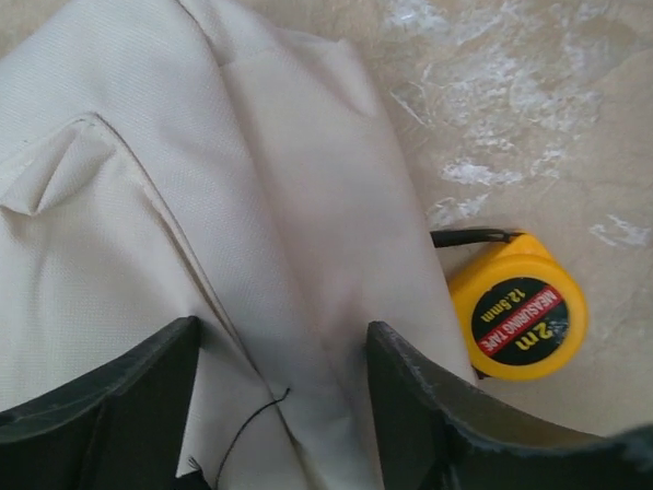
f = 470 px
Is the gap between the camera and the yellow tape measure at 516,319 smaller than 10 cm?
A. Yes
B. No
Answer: B
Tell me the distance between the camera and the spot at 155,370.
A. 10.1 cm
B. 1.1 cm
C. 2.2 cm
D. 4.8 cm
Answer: A
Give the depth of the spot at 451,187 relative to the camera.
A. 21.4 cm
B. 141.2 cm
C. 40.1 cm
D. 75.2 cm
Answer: A
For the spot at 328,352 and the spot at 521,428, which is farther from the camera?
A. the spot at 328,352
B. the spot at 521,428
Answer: A
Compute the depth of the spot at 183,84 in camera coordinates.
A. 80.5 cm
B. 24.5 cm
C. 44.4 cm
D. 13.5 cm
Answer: D
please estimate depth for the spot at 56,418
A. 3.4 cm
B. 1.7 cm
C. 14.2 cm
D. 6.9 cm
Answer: D
